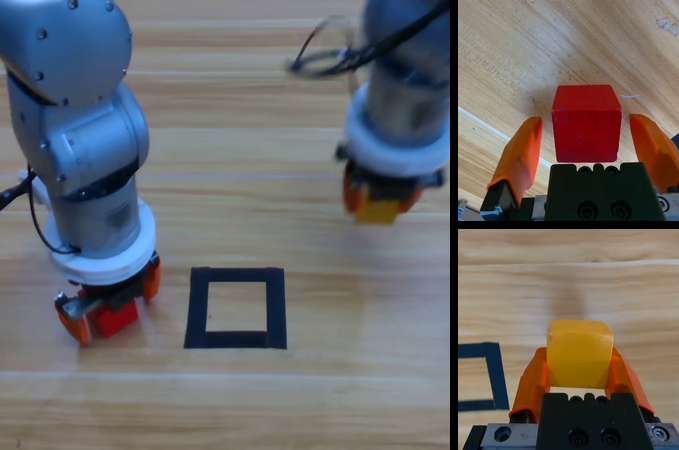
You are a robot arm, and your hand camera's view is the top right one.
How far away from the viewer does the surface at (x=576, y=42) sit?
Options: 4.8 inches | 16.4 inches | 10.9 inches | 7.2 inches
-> 4.8 inches
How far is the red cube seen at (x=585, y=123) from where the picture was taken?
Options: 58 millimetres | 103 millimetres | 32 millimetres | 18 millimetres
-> 103 millimetres
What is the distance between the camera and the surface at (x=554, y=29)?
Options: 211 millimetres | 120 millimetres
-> 120 millimetres
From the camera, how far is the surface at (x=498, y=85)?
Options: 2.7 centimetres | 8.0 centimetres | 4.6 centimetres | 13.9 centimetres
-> 13.9 centimetres
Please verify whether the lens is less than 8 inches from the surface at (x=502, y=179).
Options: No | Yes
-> Yes
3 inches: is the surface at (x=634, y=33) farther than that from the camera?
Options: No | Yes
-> Yes
